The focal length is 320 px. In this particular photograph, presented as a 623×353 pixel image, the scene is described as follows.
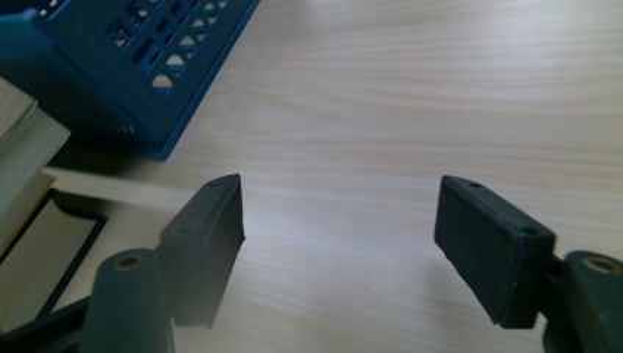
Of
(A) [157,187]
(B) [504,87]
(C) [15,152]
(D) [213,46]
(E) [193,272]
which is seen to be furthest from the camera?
(D) [213,46]

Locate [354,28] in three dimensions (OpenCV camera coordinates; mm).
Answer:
(30, -102, 220)

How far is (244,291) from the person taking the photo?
144mm

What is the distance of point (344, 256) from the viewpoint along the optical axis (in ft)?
0.460

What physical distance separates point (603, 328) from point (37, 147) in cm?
19.5

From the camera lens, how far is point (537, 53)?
16.7 centimetres

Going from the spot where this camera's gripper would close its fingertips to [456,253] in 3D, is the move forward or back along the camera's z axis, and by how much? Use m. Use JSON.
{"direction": "back", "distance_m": 0.023}

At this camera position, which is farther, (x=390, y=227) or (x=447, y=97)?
(x=447, y=97)

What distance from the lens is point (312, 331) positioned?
0.128 meters

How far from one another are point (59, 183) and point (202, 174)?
0.380ft

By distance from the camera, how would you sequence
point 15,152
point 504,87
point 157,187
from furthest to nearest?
1. point 157,187
2. point 504,87
3. point 15,152

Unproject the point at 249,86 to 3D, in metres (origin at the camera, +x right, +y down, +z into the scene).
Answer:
(-0.042, -0.061, 0.218)

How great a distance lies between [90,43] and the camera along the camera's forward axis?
152mm

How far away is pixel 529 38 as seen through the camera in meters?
0.173

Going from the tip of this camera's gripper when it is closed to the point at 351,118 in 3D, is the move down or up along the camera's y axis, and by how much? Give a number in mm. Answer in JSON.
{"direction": "up", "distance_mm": 39}

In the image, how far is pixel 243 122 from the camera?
201mm

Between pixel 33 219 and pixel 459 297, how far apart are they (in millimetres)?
200

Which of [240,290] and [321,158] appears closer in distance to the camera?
[240,290]

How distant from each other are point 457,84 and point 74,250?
0.230 m

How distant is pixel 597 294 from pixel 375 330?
84 millimetres

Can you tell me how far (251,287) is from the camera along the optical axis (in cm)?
14.4

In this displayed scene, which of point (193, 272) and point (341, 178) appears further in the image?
point (341, 178)

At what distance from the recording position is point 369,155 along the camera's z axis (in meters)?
0.164

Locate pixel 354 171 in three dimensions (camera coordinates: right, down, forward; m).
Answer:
(0.022, -0.002, 0.161)

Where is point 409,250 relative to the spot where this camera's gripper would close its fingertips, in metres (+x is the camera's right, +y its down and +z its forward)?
(0.033, 0.025, 0.022)

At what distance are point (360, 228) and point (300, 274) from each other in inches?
1.33

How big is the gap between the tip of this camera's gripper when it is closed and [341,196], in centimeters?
4.4
